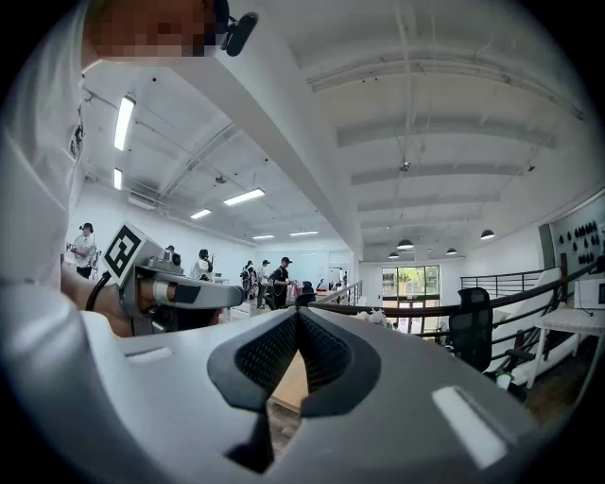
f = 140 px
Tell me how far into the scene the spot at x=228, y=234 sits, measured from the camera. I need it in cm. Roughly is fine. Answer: The depth is 605 cm.
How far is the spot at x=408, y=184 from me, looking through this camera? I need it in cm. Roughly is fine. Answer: It's about 331 cm away.
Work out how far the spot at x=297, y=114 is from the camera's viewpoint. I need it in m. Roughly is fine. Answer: 1.06 m.
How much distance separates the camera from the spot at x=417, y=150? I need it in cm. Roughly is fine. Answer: Estimated at 221 cm.
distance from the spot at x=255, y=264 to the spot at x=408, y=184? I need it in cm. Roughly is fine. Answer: Somewhere around 682 cm.
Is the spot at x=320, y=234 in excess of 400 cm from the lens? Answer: yep
